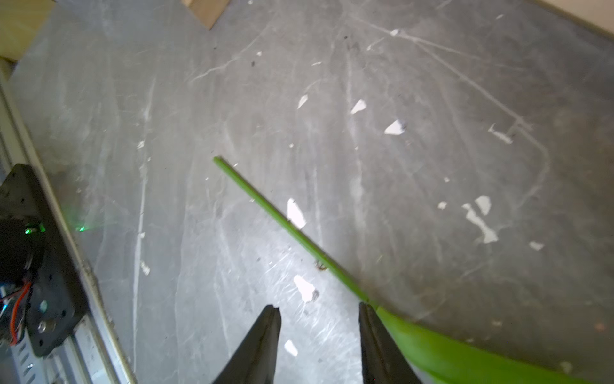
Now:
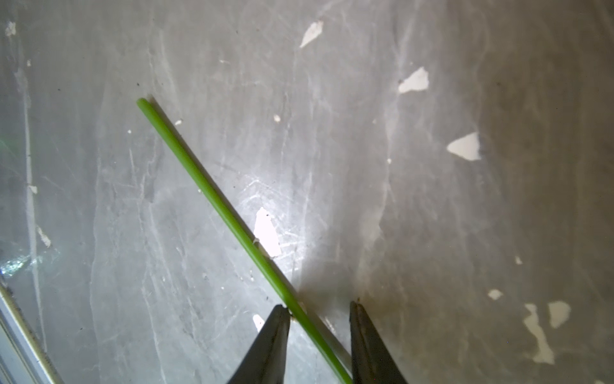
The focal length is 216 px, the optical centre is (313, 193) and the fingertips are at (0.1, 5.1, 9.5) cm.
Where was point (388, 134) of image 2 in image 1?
[352, 135]
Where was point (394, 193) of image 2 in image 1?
[364, 164]
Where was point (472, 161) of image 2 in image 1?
[400, 134]
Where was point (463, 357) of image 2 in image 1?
[441, 257]
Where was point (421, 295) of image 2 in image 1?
[399, 221]
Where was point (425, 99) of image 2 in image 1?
[366, 113]
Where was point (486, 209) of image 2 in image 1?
[416, 156]
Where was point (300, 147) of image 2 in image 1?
[306, 156]
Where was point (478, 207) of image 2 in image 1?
[412, 157]
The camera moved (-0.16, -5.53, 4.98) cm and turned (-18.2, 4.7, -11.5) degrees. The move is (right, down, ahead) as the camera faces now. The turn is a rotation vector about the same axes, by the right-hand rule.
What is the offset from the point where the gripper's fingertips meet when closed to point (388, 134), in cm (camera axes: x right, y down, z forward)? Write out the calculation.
Match in image 1: (352, 135)
Lens distortion: small, but non-square pixels can throw off triangulation
Estimated depth: about 8.1 cm
Right of the camera: about 2.8 cm
Down from the camera: about -2.0 cm
Offset = (right, down, depth) - fingertips = (2.8, -2.0, 8.1) - (0.1, 5.1, 9.5) = (2.7, -7.1, -1.4) cm
Between the fingers? no
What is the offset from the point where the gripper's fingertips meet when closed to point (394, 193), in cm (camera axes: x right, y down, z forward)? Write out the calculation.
Match in image 1: (364, 164)
Lens distortion: small
With the camera's turn undone = (364, 164) rotated by (18.2, -4.7, 11.5) degrees = (362, 100)
Parallax in y = 100 - 193 = -93 px
Pixels from centre = 100 - 193 = -93 px
Depth = (focal length * move down - pixels from centre * move ahead) / parallax = (216 * (-5.53) - (-93) * 4.98) / (-93) = (-1194.48 - (-463.14)) / (-93) = -731.34 / (-93) = 7.9 cm
Right of the camera = (x - centre x) * depth / focal length = (394 - 313) * 7.9 / 216 = 3.0 cm
Down from the camera = (y - centre y) * depth / focal length = (193 - 193) * 7.9 / 216 = 0.0 cm
Offset = (right, down, depth) - fingertips = (3.0, 0.0, 7.9) - (0.1, 5.1, 9.5) = (2.9, -5.1, -1.6) cm
Between the fingers? no
